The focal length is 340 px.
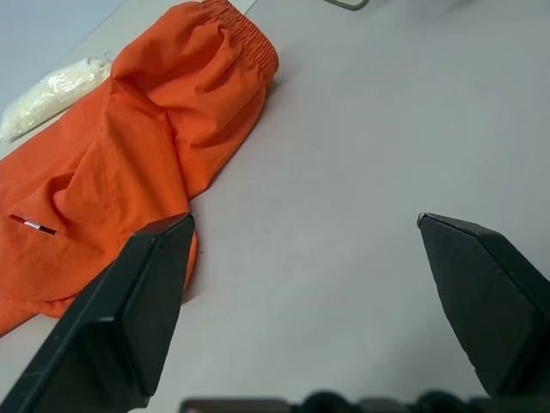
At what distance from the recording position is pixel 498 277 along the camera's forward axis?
0.067 meters

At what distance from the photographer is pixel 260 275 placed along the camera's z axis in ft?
0.675

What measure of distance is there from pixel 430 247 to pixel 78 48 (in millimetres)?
725

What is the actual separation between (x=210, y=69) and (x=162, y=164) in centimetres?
8.7

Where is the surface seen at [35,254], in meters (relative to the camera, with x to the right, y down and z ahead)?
(-0.176, 0.036, 0.247)

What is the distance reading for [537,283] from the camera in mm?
63

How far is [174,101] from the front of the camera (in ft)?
0.939

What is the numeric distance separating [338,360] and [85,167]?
22.7cm

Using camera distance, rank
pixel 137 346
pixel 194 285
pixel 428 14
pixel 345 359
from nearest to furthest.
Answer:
pixel 137 346
pixel 345 359
pixel 194 285
pixel 428 14

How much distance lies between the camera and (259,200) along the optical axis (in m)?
0.247

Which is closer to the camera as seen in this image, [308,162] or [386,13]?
[308,162]

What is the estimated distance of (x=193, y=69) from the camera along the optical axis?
0.932 feet

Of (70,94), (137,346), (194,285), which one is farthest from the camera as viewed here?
(70,94)

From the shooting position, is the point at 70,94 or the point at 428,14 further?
the point at 70,94

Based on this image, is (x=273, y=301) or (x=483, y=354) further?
(x=273, y=301)

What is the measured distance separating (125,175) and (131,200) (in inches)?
0.83

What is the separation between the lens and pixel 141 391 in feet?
0.228

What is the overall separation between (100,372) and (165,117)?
0.913 feet

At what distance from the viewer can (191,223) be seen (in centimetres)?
9.9

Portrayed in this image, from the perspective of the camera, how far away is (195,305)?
0.690 feet

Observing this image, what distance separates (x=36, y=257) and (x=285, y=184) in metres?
0.191

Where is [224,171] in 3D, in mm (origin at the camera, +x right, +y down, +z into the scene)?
(-41, -28, 282)

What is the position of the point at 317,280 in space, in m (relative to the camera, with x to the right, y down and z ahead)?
(0.024, 0.042, 0.189)
